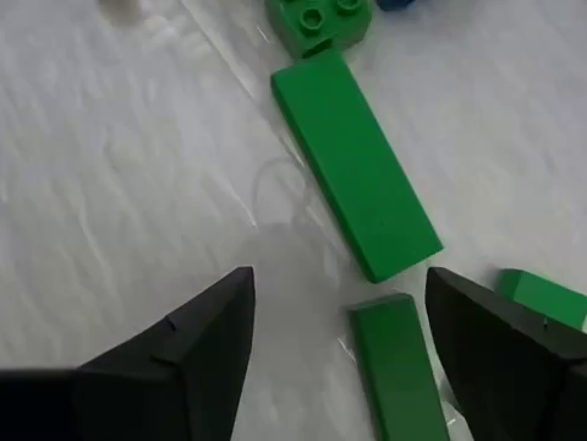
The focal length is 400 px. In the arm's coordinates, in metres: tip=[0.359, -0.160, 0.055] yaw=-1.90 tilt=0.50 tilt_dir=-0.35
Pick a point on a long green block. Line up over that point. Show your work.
Long green block: pixel (384, 222)
Spot straight below the gripper: (323, 284)
Error right in the picture ≈ 0.023 m
Error up in the picture ≈ 0.024 m
Picture right, in the arm's axes = (cos(yaw), sin(yaw)) = (cos(-1.90), sin(-1.90)) = (-0.323, -0.946)
Picture up, in the arm's axes = (-sin(yaw), cos(yaw)) = (0.946, -0.323)
Move = error right × picture right + error up × picture up = 0.023 × (-0.323, -0.946) + 0.024 × (0.946, -0.323) = (0.015, -0.030) m
New position = tip + move = (0.359, -0.160) + (0.015, -0.030) = (0.374, -0.190) m
Distance to move = √(0.015² + (-0.030)²) = 0.034 m
Lined up before the move (within 0.02 m)? 0.034 ≥ 0.02, so no
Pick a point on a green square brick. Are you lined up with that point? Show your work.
Green square brick: pixel (533, 292)
Spot straight below the gripper: (323, 284)
Error right in the picture ≈ 0.078 m
Error up in the picture ≈ -0.003 m
Picture right, in the arm's axes = (cos(yaw), sin(yaw)) = (cos(-1.90), sin(-1.90)) = (-0.323, -0.946)
Picture up, in the arm's axes = (-sin(yaw), cos(yaw)) = (0.946, -0.323)
Move = error right × picture right + error up × picture up = 0.078 × (-0.323, -0.946) + (-0.003) × (0.946, -0.323) = (-0.028, -0.073) m
New position = tip + move = (0.359, -0.160) + (-0.028, -0.073) = (0.331, -0.233) m
Distance to move = √((-0.028)² + (-0.073)²) = 0.078 m
Lined up (within 0.02 m)? 0.078 ≥ 0.02, so no
